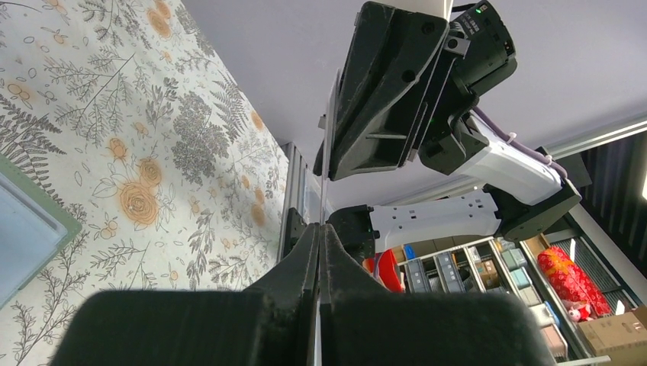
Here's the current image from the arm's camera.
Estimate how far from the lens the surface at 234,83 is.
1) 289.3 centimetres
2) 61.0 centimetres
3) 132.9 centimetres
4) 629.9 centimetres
2)
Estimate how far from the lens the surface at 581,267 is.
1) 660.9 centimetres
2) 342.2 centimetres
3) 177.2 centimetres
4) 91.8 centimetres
2)
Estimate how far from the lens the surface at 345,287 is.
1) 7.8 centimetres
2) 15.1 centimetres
1)
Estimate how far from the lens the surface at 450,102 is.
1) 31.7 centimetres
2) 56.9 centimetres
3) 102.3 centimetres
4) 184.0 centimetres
1)
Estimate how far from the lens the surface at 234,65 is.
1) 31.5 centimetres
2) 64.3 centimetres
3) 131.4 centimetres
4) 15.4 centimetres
2)
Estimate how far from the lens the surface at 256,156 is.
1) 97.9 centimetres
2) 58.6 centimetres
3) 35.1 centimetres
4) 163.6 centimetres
2)
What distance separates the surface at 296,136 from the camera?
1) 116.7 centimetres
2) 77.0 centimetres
2)
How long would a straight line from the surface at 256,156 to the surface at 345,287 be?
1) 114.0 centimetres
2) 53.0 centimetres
2)
